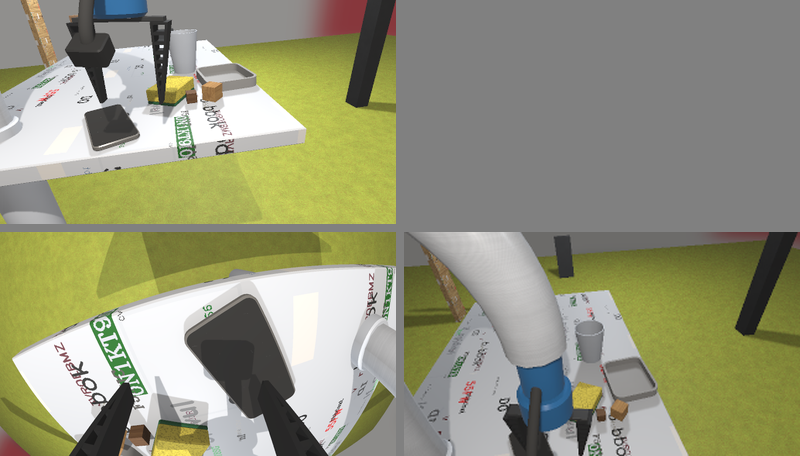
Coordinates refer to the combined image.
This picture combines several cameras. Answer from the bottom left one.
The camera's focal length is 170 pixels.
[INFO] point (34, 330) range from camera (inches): 34
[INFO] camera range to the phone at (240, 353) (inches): 6
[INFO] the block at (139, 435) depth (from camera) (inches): 8
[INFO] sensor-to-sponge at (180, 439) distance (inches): 7
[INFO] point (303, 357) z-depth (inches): 7
